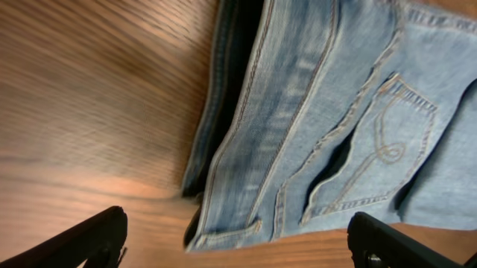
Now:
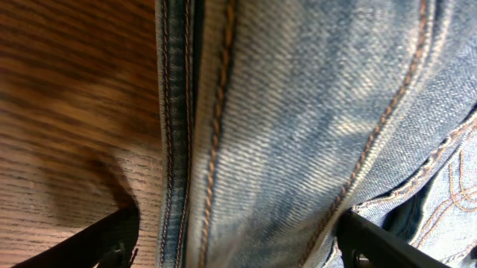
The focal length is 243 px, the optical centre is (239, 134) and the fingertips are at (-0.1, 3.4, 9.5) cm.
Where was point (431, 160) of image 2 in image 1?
[352, 109]
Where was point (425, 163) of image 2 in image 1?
[348, 111]
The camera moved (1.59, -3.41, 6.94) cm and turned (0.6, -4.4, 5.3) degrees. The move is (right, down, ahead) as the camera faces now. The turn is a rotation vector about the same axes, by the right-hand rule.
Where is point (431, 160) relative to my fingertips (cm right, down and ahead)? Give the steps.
In image 1: (352, 109)
Lens distortion: small
Corrected for the turn = (352, 109) rotated by (-0.6, 4.4, -5.3) degrees = (373, 99)
Parallax in y = 99 − 160 = -61 px
Pixels from centre = 99 − 134 = -35 px
Depth = (focal length × move down − pixels from centre × move ahead) / parallax = (243 × (-3.41) − (-35) × 6.94) / (-61) = (-828.63 − (-242.9)) / (-61) = -585.73 / (-61) = 9.6 cm
Right of the camera = (x − centre x) × depth / focal length = (431 − 239) × 9.6 / 243 = 7.6 cm
Down from the camera = (y − centre y) × depth / focal length = (160 − 134) × 9.6 / 243 = 1.0 cm
Offset = (right, down, depth) − fingertips = (7.6, 1.0, 9.6) − (-0.1, 3.4, 9.5) = (7.7, -2.4, 0.1) cm
Between the fingers? no
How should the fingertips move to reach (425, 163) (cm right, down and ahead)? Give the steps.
In image 1: (348, 111)
Lens distortion: small
Corrected for the turn = (348, 111) rotated by (-0.6, 4.4, -5.3) degrees = (368, 102)
Parallax in y = 102 − 163 = -61 px
Pixels from centre = 102 − 134 = -32 px
Depth = (focal length × move down − pixels from centre × move ahead) / parallax = (243 × (-3.41) − (-32) × 6.94) / (-61) = (-828.63 − (-222.08)) / (-61) = -606.55 / (-61) = 9.9 cm
Right of the camera = (x − centre x) × depth / focal length = (425 − 239) × 9.9 / 243 = 7.6 cm
Down from the camera = (y − centre y) × depth / focal length = (163 − 134) × 9.9 / 243 = 1.2 cm
Offset = (right, down, depth) − fingertips = (7.6, 1.2, 9.9) − (-0.1, 3.4, 9.5) = (7.7, -2.2, 0.4) cm
Between the fingers? no
